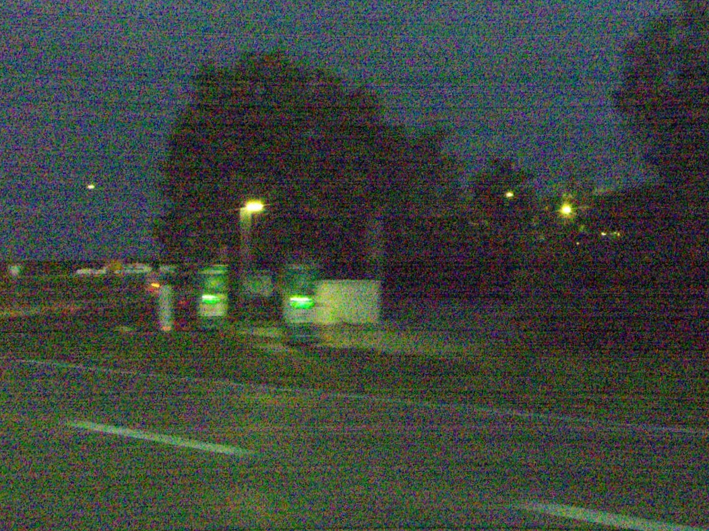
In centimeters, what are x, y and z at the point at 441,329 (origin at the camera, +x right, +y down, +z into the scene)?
(332, 233, 2472)

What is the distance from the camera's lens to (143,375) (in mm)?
12930

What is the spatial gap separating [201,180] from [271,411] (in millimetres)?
28359

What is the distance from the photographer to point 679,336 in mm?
11148

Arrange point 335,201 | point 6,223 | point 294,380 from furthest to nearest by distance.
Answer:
1. point 6,223
2. point 335,201
3. point 294,380

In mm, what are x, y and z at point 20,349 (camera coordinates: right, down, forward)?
(-8344, 2066, 17598)

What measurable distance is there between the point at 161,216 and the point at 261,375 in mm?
30784

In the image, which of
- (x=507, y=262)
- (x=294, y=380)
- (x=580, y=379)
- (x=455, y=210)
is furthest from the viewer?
(x=455, y=210)

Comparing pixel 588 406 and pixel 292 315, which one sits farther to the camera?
pixel 292 315

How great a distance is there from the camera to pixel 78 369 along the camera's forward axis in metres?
13.8

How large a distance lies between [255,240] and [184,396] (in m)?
21.3

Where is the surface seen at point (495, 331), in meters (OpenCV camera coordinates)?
(5.21, 2.35, 24.01)

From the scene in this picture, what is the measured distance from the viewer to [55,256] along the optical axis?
3430 cm

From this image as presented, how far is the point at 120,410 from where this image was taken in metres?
9.02

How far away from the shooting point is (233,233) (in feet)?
118

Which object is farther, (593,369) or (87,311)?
(87,311)

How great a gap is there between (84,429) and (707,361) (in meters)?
9.25

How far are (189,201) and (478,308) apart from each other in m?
16.2

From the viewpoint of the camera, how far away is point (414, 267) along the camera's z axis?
51.1m

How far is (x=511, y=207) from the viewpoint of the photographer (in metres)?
46.5

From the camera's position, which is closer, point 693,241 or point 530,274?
point 693,241

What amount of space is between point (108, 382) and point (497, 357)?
25.4 feet

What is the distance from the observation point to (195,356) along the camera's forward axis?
15.3m
